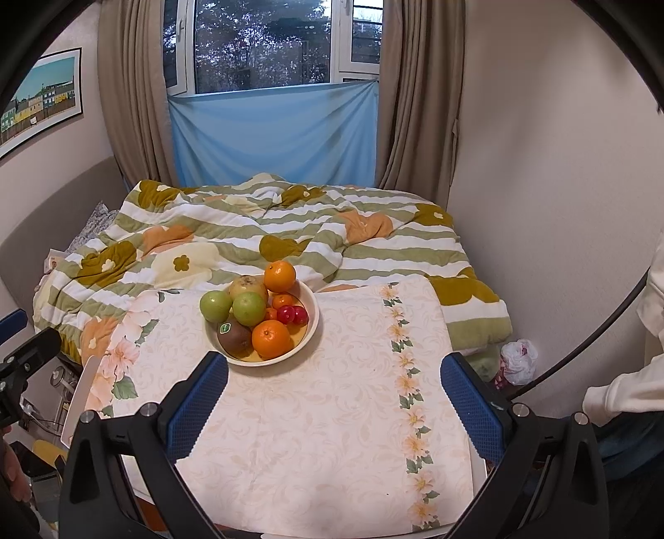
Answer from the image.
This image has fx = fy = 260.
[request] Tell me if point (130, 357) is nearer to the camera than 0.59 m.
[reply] Yes
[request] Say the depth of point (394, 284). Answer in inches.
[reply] ~20.4 in
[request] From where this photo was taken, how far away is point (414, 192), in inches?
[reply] ~57.7 in
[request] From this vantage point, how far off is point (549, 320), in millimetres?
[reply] ~574 mm
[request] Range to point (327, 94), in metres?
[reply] ~1.187 m
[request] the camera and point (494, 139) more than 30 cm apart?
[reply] Yes
